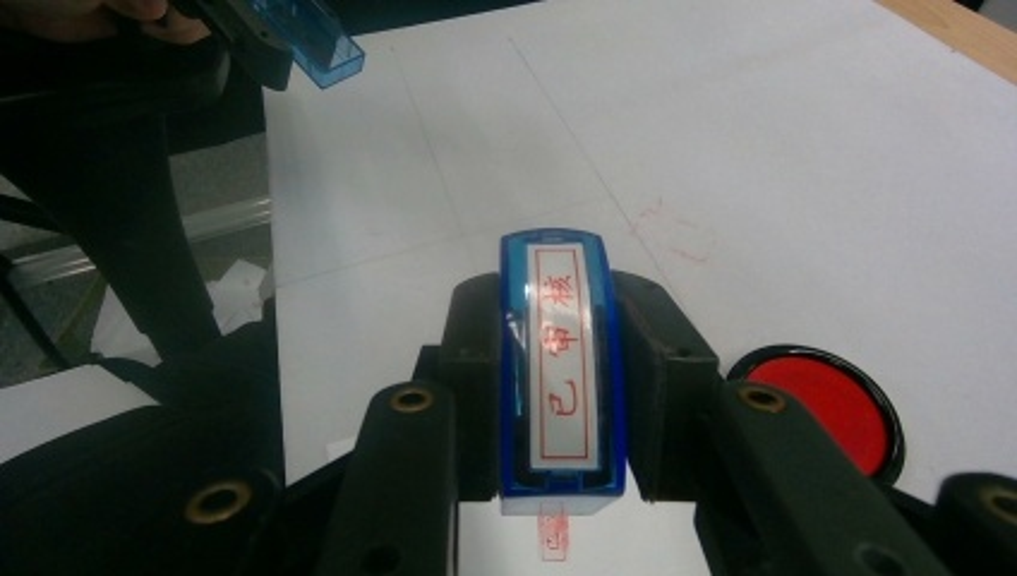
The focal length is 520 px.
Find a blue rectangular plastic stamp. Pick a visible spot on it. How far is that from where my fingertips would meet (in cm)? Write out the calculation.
Where the fingertips would meet: at (548, 317), depth ~ 11.2 cm
Blue rectangular plastic stamp: at (562, 414), depth ~ 8.4 cm
Ahead = object depth - fingertip depth = 8.4 - 11.2 = -2.8 cm
Right of the fingertips ~ 0.0 cm
Down from the fingertips ~ 1.4 cm
Straight-line distance = sqrt(ahead**2 + right**2 + down**2) = sqrt((-2.8)**2 + 0.0**2 + 1.4**2) = 3.1 cm
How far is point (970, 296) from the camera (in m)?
0.256
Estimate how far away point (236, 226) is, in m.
1.245
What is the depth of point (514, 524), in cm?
20.5
